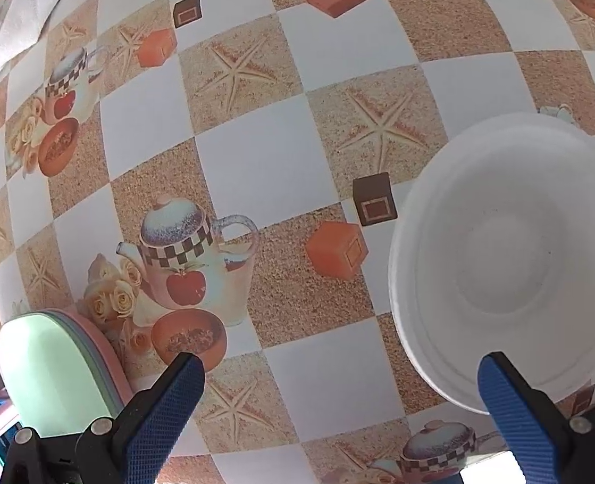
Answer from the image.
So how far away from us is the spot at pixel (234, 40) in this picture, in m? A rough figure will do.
The camera is 0.20 m from the spot at pixel (234, 40).
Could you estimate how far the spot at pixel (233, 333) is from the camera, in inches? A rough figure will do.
The spot at pixel (233, 333) sits about 8 in away.
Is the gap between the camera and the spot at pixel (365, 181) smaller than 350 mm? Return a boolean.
true
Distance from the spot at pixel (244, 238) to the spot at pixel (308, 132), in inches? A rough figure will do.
Straight line: 3 in.
